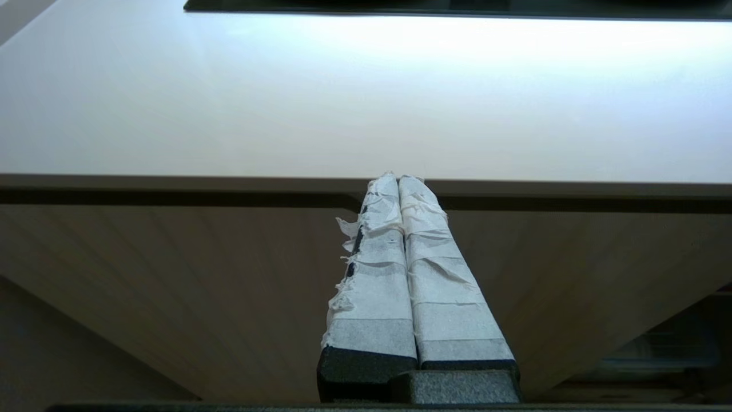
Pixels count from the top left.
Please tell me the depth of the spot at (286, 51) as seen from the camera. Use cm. 29cm
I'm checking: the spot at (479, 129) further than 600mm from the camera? no
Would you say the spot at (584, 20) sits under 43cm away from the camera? yes
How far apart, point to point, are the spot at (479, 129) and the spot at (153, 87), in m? 0.23m
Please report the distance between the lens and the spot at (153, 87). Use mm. 261mm
